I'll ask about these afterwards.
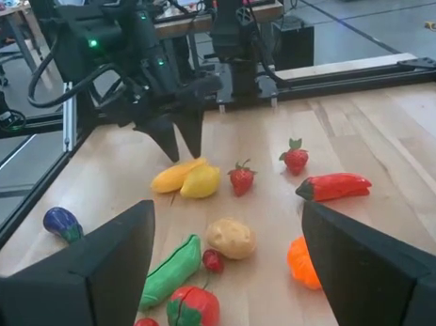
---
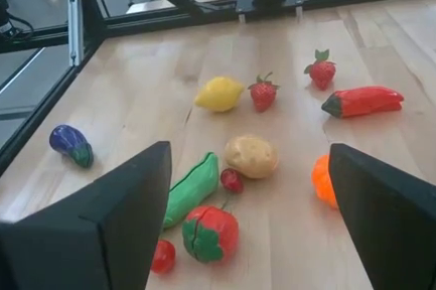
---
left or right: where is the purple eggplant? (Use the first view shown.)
left
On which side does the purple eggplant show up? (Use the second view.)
left
